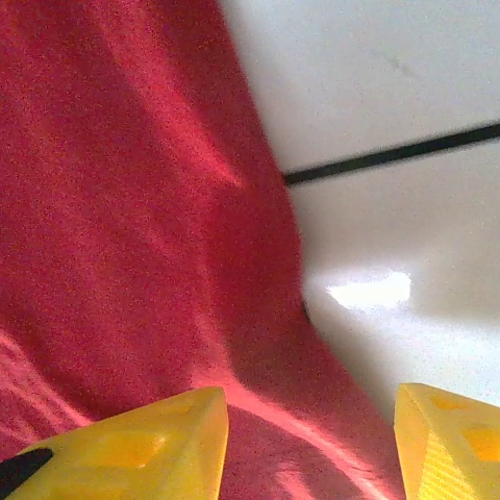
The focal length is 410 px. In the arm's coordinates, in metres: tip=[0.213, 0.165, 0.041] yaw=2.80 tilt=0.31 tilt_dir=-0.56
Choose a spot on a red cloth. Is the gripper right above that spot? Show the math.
Red cloth: pixel (133, 249)
Spot straight below the gripper: (341, 333)
Offset right in the image ≈ -0.063 m
Offset up in the image ≈ 0.022 m
Image right, in the arm's axes = (cos(yaw), sin(yaw)) = (cos(2.80), sin(2.80)) = (-0.942, 0.335)
Image up, in the arm's axes = (-sin(yaw), cos(yaw)) = (-0.335, -0.942)
Move = offset right × image right + offset up × image up = -0.063 × (-0.942, 0.335) + 0.022 × (-0.335, -0.942) = (0.052, -0.042) m
Goal = tip + move = (0.213, 0.165) + (0.052, -0.042) = (0.265, 0.123) m
Distance to move = √(0.052² + (-0.042)²) = 0.067 m
Lined up (within 0.02 m)? 0.067 ≥ 0.02, so no
